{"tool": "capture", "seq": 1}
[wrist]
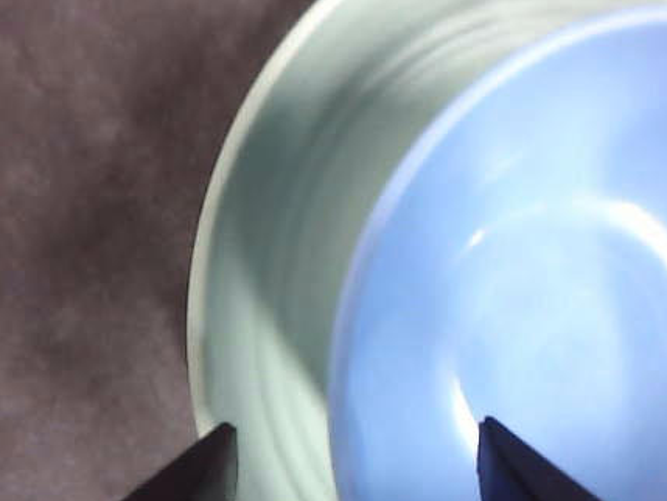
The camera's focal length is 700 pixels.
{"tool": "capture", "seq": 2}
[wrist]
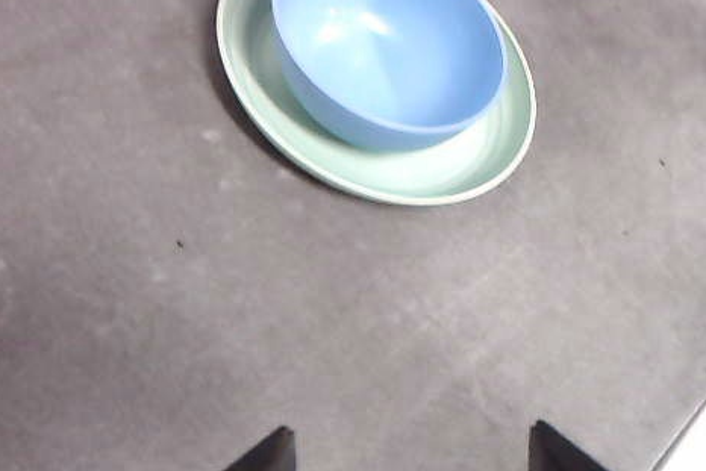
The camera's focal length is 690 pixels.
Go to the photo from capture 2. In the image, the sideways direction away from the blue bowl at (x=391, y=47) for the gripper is right.
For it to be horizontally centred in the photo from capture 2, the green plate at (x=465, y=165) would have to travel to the left.
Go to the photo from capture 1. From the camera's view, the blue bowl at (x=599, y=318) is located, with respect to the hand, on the right.
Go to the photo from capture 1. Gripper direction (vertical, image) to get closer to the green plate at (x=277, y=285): up.
